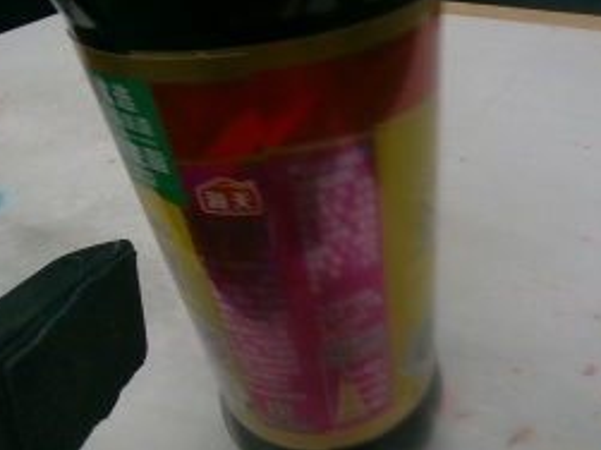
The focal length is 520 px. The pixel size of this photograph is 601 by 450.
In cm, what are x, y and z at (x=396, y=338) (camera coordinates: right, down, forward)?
(2.3, 2.7, 12.1)

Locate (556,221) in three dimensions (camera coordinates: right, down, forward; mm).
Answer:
(117, -2, 226)

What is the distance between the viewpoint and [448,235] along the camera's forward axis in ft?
0.752

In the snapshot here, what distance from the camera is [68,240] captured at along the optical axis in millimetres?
268

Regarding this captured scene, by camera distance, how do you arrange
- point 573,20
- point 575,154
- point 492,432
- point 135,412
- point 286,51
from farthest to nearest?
point 573,20 > point 575,154 > point 135,412 > point 492,432 > point 286,51

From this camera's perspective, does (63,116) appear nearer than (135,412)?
No

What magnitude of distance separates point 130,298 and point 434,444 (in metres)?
0.113

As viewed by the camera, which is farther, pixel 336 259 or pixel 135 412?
pixel 135 412

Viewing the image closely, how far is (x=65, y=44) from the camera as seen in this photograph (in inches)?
20.53

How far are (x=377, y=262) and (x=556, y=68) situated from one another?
320 mm

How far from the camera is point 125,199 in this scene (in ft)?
0.952

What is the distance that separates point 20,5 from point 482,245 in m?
1.170

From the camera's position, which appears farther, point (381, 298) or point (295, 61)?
point (381, 298)

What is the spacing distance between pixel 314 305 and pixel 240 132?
0.040 metres

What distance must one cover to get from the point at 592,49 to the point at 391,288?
361 mm

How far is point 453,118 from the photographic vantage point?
314 mm

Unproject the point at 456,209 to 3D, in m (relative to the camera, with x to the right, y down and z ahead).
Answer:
(0.075, -0.008, 0.244)

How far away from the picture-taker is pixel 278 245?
0.099m

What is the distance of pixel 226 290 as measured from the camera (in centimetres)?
10.8

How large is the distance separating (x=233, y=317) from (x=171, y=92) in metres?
0.049

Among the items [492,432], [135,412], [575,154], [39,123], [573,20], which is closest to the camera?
[492,432]

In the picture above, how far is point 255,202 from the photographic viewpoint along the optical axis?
0.094 m

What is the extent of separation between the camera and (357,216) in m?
0.098
